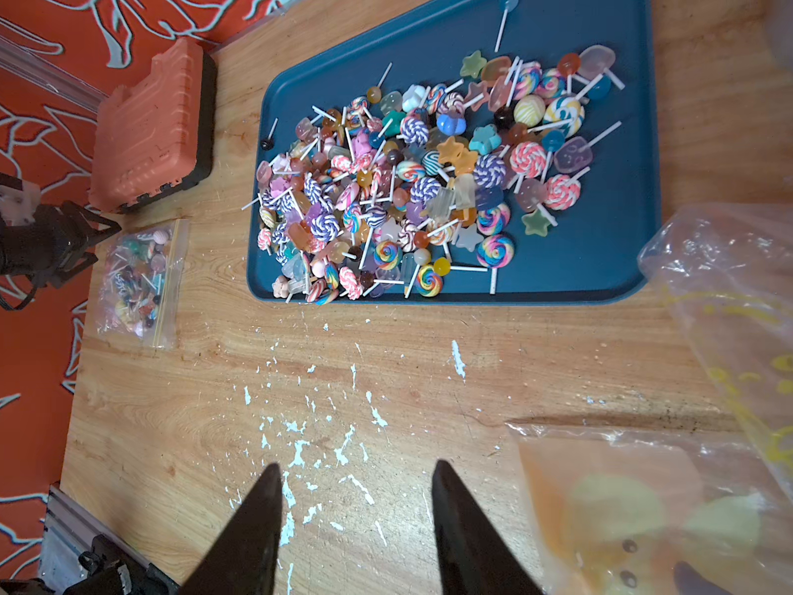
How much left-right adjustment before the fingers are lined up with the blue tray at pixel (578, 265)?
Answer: 6.1 inches right, roughly.
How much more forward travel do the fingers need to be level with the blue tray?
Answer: 6.3 inches ahead.
